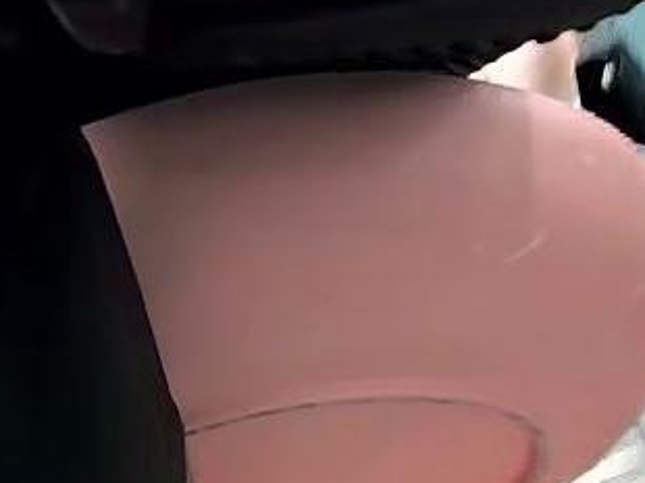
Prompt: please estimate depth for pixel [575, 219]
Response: 3.7 inches

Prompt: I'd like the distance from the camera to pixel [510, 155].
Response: 3.6 inches

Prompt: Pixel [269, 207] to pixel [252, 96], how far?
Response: 0.6 inches

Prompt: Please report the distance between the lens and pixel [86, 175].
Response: 2.3 inches

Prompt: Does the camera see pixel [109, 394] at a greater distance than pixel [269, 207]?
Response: No

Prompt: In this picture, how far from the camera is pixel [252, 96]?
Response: 3.2 inches

